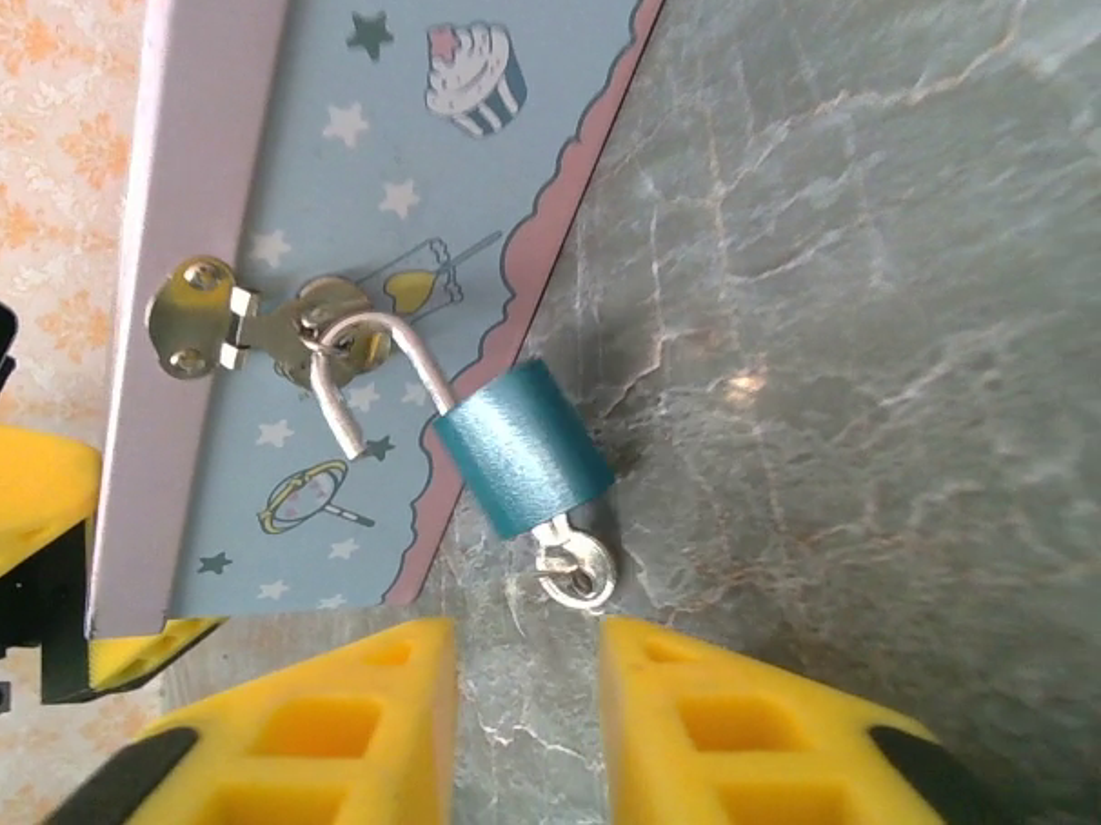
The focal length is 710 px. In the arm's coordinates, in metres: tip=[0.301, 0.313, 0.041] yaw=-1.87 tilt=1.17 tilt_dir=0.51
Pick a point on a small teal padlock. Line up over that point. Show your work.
Small teal padlock: pixel (520, 447)
Going straight down, the gripper lands at: (674, 638)
Gap right in the image: about -0.008 m
Gap up in the image: about 0.028 m
Image right, in the arm's axes = (cos(yaw), sin(yaw)) = (cos(-1.87), sin(-1.87)) = (-0.295, -0.956)
Image up, in the arm's axes = (-sin(yaw), cos(yaw)) = (0.956, -0.295)
Move = gap right * image right + gap up * image up = -0.008 * (-0.295, -0.956) + 0.028 * (0.956, -0.295) = (0.029, -0.001) m
Goal = tip + move = (0.301, 0.313) + (0.029, -0.001) = (0.330, 0.312) m
Distance to move = sqrt(0.029^2 + (-0.001)^2) = 0.029 m
Lined up before the move (within 0.02 m)? 0.029 >= 0.02, so no
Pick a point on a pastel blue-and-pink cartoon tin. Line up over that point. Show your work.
Pastel blue-and-pink cartoon tin: pixel (393, 151)
Going straight down, the gripper lands at: (674, 638)
Gap right in the image: about -0.016 m
Gap up in the image: about 0.077 m
Image right, in the arm's axes = (cos(yaw), sin(yaw)) = (cos(-1.87), sin(-1.87)) = (-0.295, -0.956)
Image up, in the arm's axes = (-sin(yaw), cos(yaw)) = (0.956, -0.295)
Move = gap right * image right + gap up * image up = -0.016 * (-0.295, -0.956) + 0.077 * (0.956, -0.295) = (0.078, -0.007) m
Goal = tip + move = (0.301, 0.313) + (0.078, -0.007) = (0.379, 0.306) m
Distance to move = sqrt(0.078^2 + (-0.007)^2) = 0.078 m
Lined up before the move (within 0.02 m)? 0.078 >= 0.02, so no
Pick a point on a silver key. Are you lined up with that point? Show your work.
Silver key: pixel (575, 567)
Going straight down, the gripper lands at: (674, 638)
Gap right in the image: about -0.021 m
Gap up in the image: about 0.009 m
Image right, in the arm's axes = (cos(yaw), sin(yaw)) = (cos(-1.87), sin(-1.87)) = (-0.295, -0.956)
Image up, in the arm's axes = (-sin(yaw), cos(yaw)) = (0.956, -0.295)
Move = gap right * image right + gap up * image up = -0.021 * (-0.295, -0.956) + 0.009 * (0.956, -0.295) = (0.015, 0.017) m
Goal = tip + move = (0.301, 0.313) + (0.015, 0.017) = (0.316, 0.330) m
Distance to move = sqrt(0.015^2 + 0.017^2) = 0.023 m
Lined up (within 0.02 m)? 0.023 >= 0.02, so no
